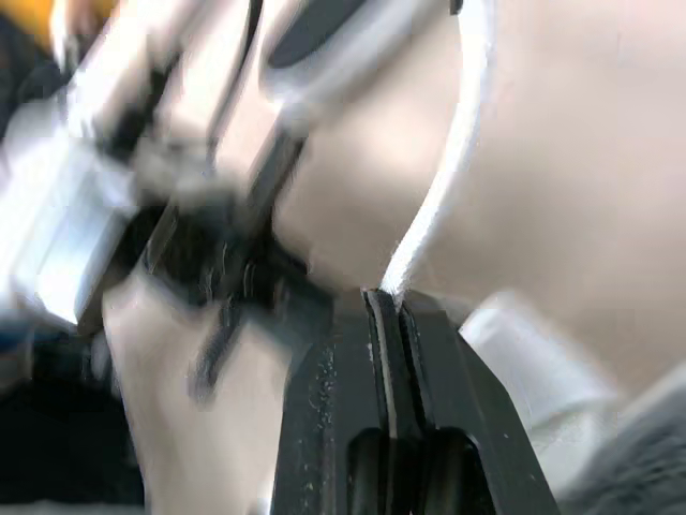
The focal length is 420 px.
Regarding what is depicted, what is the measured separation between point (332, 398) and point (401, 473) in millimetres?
14

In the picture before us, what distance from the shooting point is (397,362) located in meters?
0.066

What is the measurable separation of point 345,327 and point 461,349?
0.065 ft

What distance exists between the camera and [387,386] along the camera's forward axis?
6.2 cm

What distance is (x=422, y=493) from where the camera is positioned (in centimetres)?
6.1

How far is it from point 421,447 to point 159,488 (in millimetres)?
270

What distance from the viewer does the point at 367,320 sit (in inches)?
2.89

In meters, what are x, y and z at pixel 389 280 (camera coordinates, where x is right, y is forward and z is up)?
(0.011, 0.102, -0.004)

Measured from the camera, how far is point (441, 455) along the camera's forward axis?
0.191 feet

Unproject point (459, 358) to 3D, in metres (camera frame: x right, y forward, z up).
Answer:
(0.018, 0.067, -0.015)

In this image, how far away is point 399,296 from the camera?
8.4cm

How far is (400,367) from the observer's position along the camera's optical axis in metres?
0.065

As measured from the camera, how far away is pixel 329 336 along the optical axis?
0.070 m

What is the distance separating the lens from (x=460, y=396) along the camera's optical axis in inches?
2.40

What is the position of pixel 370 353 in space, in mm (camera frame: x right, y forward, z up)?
(4, 66, -14)
